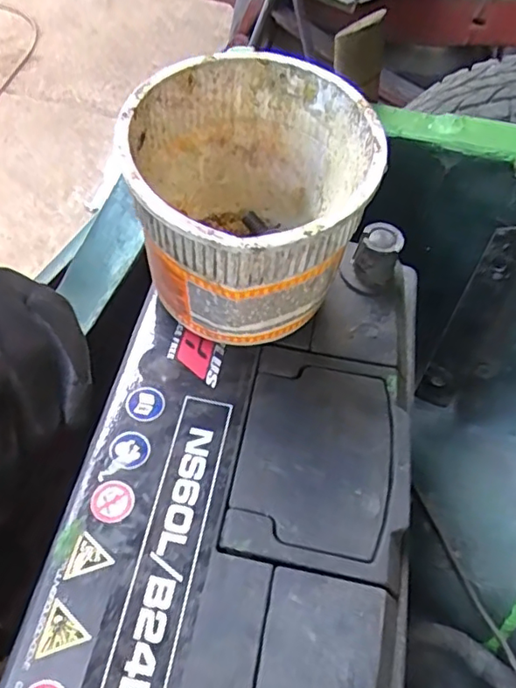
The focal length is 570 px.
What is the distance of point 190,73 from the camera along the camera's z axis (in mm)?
210

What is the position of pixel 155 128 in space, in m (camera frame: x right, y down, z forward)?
(-0.038, -0.080, 0.211)

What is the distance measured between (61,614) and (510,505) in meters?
0.27

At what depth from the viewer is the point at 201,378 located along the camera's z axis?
0.23m

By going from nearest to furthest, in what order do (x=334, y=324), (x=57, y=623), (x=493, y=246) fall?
(x=57, y=623) < (x=334, y=324) < (x=493, y=246)

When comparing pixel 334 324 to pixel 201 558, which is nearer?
pixel 201 558

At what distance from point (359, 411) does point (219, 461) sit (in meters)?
0.06

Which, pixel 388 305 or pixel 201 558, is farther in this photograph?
pixel 388 305

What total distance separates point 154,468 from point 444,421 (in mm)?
246

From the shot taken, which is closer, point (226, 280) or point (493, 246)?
point (226, 280)

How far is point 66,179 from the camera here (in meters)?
2.06

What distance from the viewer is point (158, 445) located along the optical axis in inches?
8.36

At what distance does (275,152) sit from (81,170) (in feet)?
6.60

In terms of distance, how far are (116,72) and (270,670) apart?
8.700 ft

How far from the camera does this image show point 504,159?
283mm

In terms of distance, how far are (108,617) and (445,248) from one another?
24.8 cm

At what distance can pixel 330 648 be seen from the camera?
7.07 inches

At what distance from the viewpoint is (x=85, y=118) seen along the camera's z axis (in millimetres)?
2273

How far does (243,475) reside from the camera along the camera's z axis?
20.9cm

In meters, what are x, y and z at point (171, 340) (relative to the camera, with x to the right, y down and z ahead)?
(-0.036, -0.001, 0.238)

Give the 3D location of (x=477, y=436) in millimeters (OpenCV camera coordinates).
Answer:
(140, 59, 369)

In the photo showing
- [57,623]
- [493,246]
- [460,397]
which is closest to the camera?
[57,623]

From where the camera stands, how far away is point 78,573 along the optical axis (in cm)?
18.4
